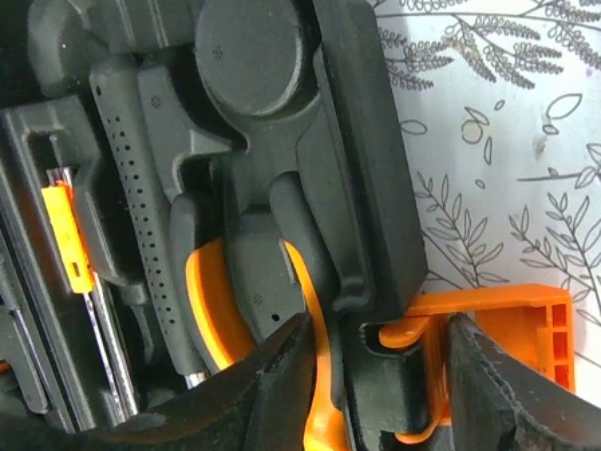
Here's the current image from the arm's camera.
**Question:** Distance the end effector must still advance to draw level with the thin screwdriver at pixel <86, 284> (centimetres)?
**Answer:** Approx. 2.7 cm.

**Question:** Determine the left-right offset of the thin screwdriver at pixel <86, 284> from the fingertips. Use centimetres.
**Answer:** Approximately 10.1 cm left.

